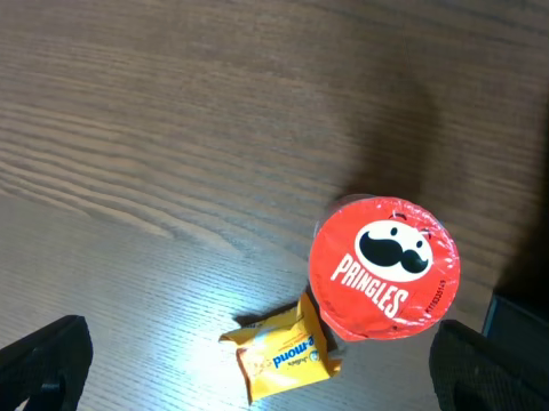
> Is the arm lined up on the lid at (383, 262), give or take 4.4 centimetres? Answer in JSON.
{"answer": false}
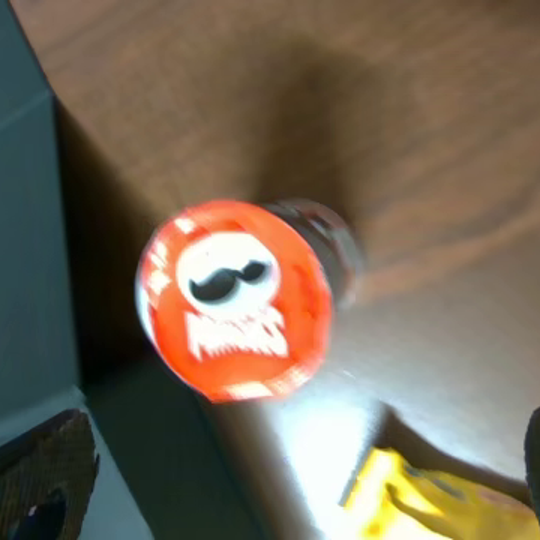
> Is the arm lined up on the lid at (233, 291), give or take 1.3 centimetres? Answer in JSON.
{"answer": false}
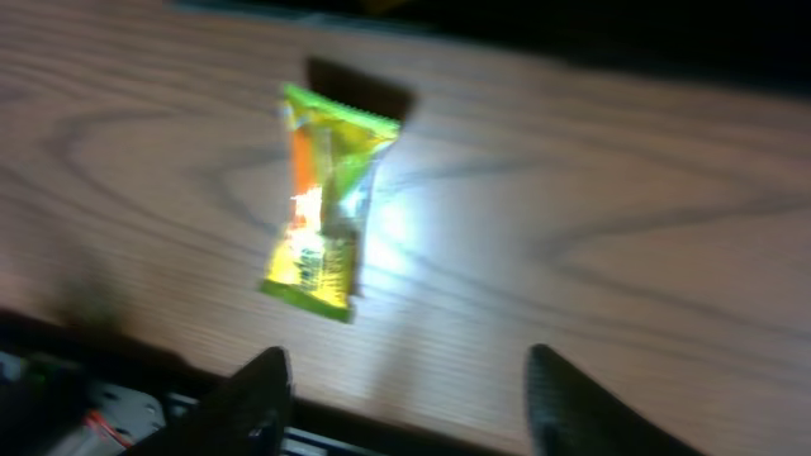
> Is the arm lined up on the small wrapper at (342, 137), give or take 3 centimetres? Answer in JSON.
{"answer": false}
